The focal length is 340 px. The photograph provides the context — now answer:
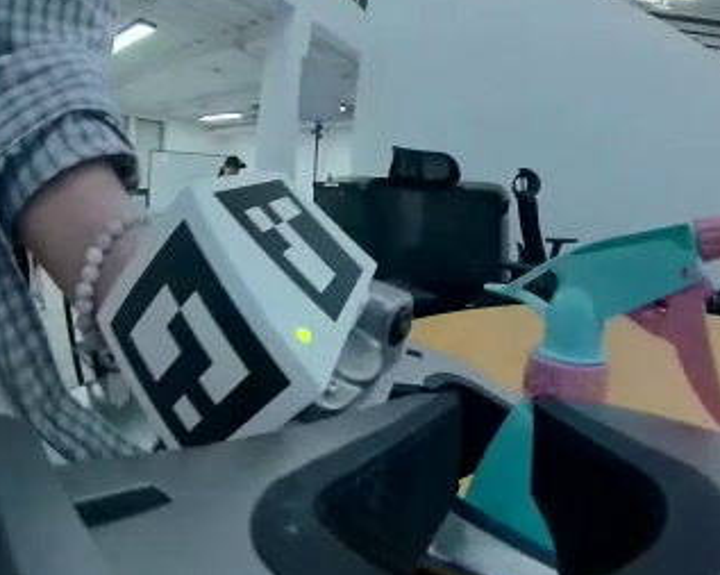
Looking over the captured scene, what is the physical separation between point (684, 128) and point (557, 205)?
134.0cm

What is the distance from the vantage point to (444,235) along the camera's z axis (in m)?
1.684

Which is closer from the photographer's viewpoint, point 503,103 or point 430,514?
point 430,514

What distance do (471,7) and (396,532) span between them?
11.539 feet

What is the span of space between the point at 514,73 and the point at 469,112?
0.520m

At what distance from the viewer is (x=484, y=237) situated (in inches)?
75.35

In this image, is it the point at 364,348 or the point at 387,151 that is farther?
the point at 387,151

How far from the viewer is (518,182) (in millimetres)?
1856

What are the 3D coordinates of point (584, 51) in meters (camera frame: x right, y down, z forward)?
(1.718, -1.963, 1.960)

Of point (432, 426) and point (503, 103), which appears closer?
point (432, 426)

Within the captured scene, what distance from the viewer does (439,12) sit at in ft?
8.249

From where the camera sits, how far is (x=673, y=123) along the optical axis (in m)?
1.751

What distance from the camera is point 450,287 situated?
1784mm

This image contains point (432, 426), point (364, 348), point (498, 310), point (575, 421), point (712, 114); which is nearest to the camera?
point (575, 421)

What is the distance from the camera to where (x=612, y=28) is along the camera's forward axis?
180.1cm

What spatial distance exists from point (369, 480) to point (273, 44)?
11.272 ft

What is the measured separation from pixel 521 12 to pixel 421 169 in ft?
7.255

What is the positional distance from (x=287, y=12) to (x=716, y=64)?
3.906m

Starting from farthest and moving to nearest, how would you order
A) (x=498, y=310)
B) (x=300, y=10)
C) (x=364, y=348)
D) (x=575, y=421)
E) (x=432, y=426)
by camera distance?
1. (x=300, y=10)
2. (x=498, y=310)
3. (x=364, y=348)
4. (x=432, y=426)
5. (x=575, y=421)

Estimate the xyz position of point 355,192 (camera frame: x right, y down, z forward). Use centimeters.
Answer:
(-5.5, -71.3, 259.5)

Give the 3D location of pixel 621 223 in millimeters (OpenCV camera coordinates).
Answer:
(2034, -466, 2132)

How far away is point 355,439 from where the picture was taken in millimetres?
87

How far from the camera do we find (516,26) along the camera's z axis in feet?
7.171
